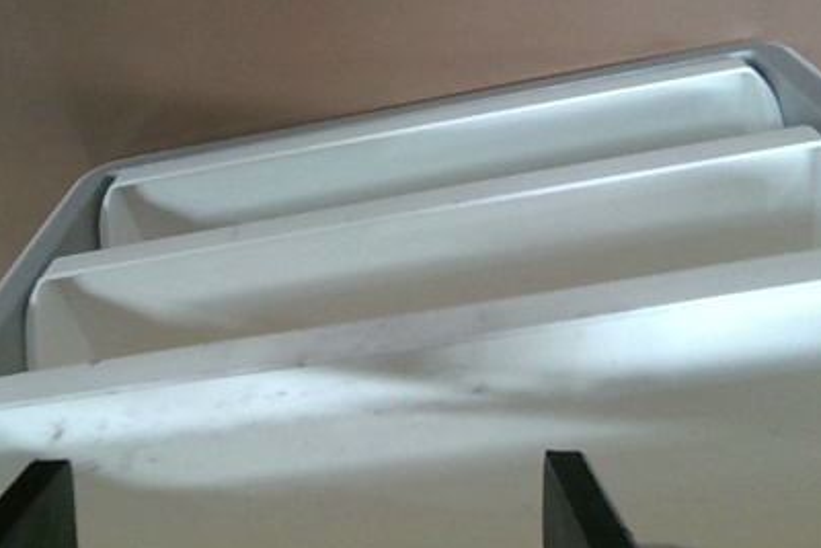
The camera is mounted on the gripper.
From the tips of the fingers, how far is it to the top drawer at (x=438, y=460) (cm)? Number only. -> 5
